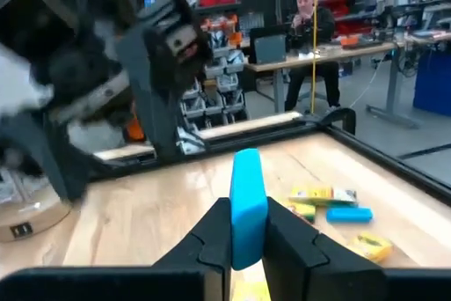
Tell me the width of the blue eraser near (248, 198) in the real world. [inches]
0.4 in.
